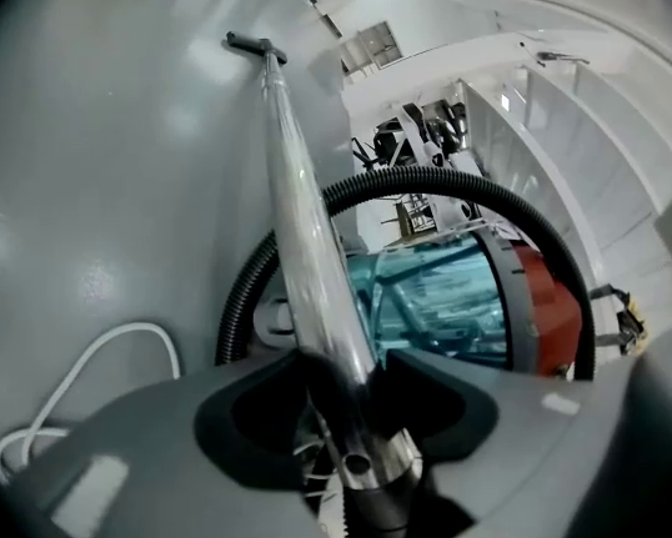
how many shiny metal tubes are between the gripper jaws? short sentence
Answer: There is one shiny metal tube between the jaws.
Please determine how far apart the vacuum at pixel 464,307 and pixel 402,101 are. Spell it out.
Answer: one hundred sixteen centimetres
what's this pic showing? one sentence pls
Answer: A wrist camera view of a gripper around a shiny metal tube, with a vacuum that has a clear teal canister, a red end and a black ribbed hose behind it.
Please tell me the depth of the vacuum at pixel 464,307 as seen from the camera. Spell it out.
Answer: nineteen centimetres
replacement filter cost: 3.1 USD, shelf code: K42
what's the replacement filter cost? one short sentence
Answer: The replacement filter costs 3.1 USD.
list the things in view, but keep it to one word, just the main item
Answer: Vacuum
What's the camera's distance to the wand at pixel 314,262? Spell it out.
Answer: ten centimetres
